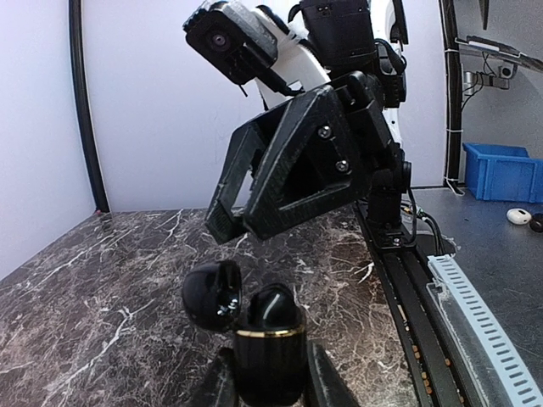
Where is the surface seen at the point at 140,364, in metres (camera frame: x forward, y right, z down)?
(0.261, -0.133, 0.171)

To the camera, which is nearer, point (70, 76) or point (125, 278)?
point (125, 278)

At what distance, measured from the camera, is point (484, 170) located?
1.756 feet

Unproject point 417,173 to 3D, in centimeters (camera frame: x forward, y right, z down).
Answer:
(68.3, 39.6, -8.1)

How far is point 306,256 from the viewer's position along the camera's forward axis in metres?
0.451

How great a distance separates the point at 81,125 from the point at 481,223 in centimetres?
104.5

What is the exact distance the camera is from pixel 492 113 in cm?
73.2

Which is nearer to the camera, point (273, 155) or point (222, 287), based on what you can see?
point (222, 287)

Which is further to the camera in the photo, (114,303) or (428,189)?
(428,189)

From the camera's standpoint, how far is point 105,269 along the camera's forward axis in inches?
17.91

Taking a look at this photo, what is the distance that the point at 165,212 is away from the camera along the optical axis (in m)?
0.704

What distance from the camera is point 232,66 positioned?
0.524ft

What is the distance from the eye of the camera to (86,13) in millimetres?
630

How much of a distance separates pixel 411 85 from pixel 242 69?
62.0 cm

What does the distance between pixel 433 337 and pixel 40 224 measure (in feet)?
2.676

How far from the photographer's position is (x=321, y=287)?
371mm

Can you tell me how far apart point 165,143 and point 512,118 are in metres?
1.131

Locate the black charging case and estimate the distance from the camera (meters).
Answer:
(270, 360), 0.069 meters
